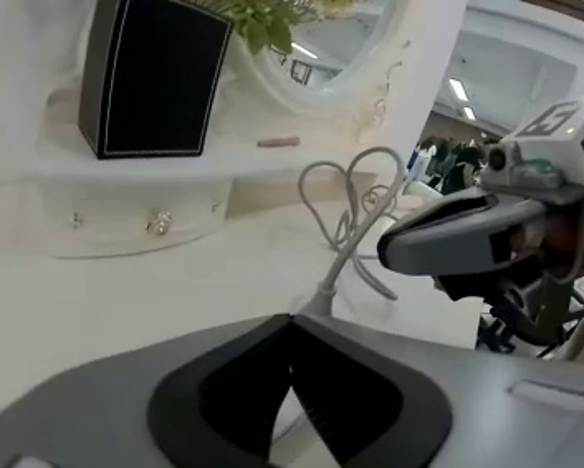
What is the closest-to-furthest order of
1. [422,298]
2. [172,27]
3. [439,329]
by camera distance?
1. [172,27]
2. [439,329]
3. [422,298]

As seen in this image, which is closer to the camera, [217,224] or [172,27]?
[172,27]

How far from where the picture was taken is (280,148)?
35.7cm

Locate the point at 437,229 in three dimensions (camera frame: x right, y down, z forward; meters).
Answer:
(0.086, -0.001, 0.135)

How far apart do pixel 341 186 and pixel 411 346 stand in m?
0.427

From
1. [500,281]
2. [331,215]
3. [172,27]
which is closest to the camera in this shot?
[172,27]

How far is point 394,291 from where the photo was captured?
0.307m

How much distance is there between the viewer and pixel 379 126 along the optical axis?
649 millimetres

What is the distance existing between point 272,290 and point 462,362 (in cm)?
19.6

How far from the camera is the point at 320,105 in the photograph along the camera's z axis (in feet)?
1.402

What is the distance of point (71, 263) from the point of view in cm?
17.4

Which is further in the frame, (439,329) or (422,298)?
(422,298)

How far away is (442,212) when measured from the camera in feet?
0.538

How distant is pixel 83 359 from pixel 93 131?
154 millimetres

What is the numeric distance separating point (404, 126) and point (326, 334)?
89.4 centimetres

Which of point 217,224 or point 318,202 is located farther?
point 318,202

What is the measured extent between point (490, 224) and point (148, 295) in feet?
0.797

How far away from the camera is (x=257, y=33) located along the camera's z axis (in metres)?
0.210

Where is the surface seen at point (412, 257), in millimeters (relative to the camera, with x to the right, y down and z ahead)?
(71, 15, 139)

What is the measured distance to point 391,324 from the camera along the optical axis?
0.843 feet

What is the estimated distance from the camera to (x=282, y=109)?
1.222 ft

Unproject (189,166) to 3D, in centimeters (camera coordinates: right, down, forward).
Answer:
(-8.6, -5.5, 19.5)

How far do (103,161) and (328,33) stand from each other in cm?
46.9
